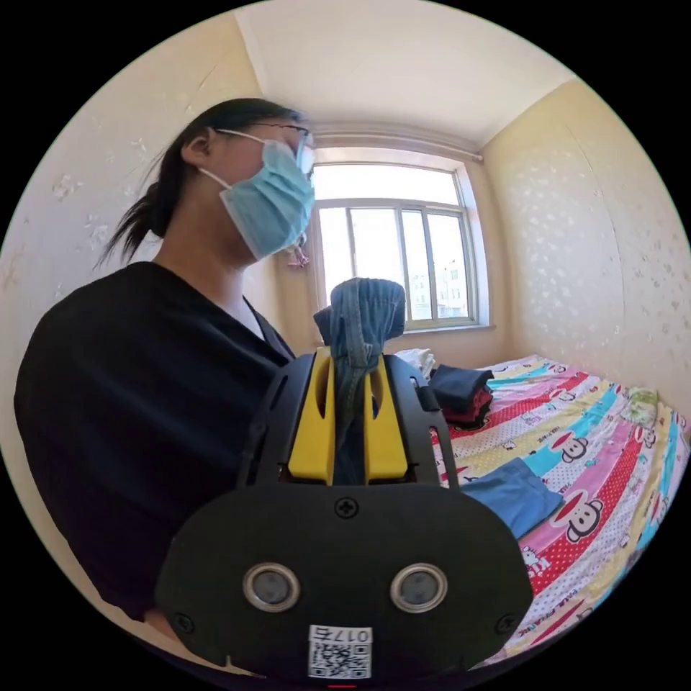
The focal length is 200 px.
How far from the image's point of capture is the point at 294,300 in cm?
176.3

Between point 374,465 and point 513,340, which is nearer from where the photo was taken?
point 374,465

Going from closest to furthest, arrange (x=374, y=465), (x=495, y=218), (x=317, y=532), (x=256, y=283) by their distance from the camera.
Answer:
(x=317, y=532)
(x=374, y=465)
(x=256, y=283)
(x=495, y=218)

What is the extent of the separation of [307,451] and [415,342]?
2.015 meters

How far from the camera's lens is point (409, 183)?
5.850 feet

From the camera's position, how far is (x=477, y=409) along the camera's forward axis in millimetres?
811

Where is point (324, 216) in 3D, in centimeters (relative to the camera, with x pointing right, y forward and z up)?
(-22.1, 180.0, 141.9)

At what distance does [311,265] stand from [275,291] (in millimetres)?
424

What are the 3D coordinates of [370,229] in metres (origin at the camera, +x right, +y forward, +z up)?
(0.257, 1.868, 1.290)

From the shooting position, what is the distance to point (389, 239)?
6.229ft

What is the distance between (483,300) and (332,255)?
1744mm

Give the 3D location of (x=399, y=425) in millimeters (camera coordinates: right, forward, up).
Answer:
(21, 74, -28)

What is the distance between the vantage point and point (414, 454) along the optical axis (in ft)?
0.206

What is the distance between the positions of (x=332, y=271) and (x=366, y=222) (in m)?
0.650

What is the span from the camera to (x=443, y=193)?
1812 mm

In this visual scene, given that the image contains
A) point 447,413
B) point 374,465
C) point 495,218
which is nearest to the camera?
point 374,465

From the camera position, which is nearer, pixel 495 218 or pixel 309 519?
pixel 309 519

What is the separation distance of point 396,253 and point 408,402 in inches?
86.40

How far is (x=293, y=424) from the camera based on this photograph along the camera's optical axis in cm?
7.4

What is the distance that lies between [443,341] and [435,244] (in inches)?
43.35

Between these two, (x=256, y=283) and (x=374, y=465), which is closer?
(x=374, y=465)

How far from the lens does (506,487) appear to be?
46.1 centimetres

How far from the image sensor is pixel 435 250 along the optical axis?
1956 mm
